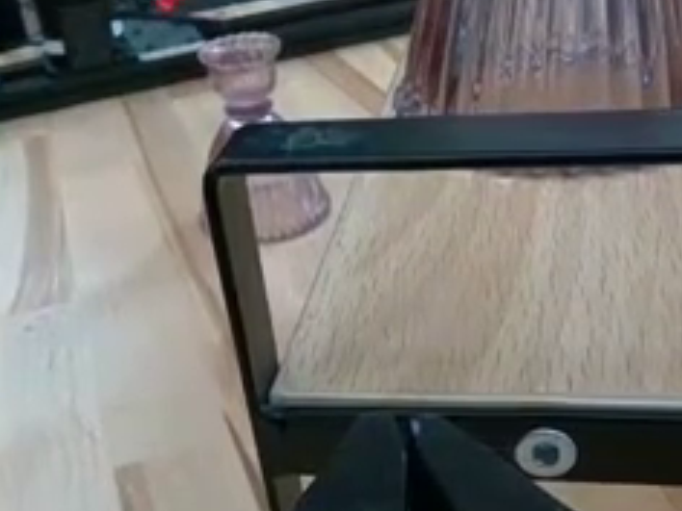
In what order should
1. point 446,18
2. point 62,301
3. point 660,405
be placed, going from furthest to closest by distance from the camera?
point 62,301, point 446,18, point 660,405

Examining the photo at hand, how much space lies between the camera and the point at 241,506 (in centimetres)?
30.8

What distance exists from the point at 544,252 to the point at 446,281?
1.5cm

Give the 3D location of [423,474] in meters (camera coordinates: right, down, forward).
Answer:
(0.008, 0.022, 0.092)

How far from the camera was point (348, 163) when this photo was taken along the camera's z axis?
98 mm

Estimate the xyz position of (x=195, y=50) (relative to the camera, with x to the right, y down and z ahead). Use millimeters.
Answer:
(-110, -154, 714)

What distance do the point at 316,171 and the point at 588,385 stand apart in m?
0.043

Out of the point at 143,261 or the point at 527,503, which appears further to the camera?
the point at 143,261

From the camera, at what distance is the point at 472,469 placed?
0.293ft

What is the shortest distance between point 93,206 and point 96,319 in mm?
126

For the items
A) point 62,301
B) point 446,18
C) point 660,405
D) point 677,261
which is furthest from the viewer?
point 62,301

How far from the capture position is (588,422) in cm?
10.8

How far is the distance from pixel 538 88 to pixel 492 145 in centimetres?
7.1

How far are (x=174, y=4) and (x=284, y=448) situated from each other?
2.361ft

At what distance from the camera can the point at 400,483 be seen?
0.086 meters

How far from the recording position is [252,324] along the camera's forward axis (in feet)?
0.371

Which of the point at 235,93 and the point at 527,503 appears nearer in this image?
the point at 527,503

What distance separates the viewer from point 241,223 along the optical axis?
4.10 inches

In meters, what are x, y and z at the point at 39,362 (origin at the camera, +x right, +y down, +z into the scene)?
(-0.129, 0.046, 0.396)

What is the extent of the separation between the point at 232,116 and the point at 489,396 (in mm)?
380

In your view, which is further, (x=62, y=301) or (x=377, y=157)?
(x=62, y=301)

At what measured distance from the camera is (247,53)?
46.4 cm

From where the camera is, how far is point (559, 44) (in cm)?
16.0
